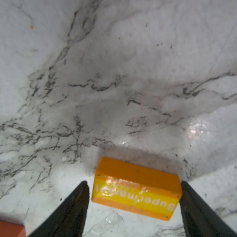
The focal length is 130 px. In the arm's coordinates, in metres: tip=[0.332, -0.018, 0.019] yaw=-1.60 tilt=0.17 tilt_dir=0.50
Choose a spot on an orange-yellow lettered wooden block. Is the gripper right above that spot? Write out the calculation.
Orange-yellow lettered wooden block: pixel (136, 193)
Going straight down, the gripper lands at: (133, 189)
Offset right in the picture ≈ 0.003 m
Offset up in the picture ≈ 0.005 m (measured parallel to the ground, though from here the point appears below the landing spot)
Picture right, in the arm's axes = (cos(yaw), sin(yaw)) = (cos(-1.60), sin(-1.60)) = (-0.029, -1.000)
Picture up, in the arm's axes = (-sin(yaw), cos(yaw)) = (1.000, -0.029)
Move = offset right * picture right + offset up * picture up = 0.003 * (-0.029, -1.000) + 0.005 * (1.000, -0.029) = (0.005, -0.003) m
New position = tip + move = (0.332, -0.018) + (0.005, -0.003) = (0.337, -0.021) m
Length of the move = sqrt(0.005^2 + (-0.003)^2) = 0.006 m
Lined up (within 0.02 m)? 0.006 < 0.02, so yes
